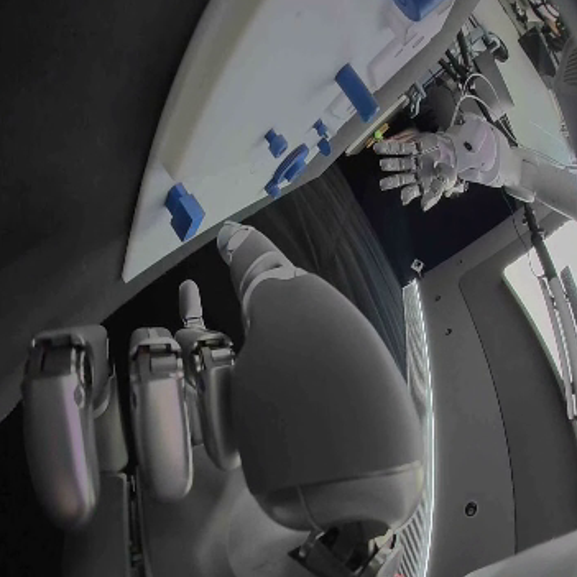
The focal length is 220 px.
Depth comparison between the spot at pixel [316, 209] and the spot at pixel [318, 142]: which is farther?
(1) the spot at pixel [316, 209]
(2) the spot at pixel [318, 142]
Answer:
1
Depth comparison between the spot at pixel [84, 278] and the spot at pixel [334, 129]: which is farther?
(1) the spot at pixel [84, 278]
(2) the spot at pixel [334, 129]
Answer:
2
Depth comparison between the spot at pixel [209, 73] and the spot at pixel [175, 198]: which is farther?
(1) the spot at pixel [209, 73]
(2) the spot at pixel [175, 198]
Answer:
2
What's the camera depth reading for the spot at pixel [55, 240]?
(1) 74mm
(2) 39mm
Answer:
1
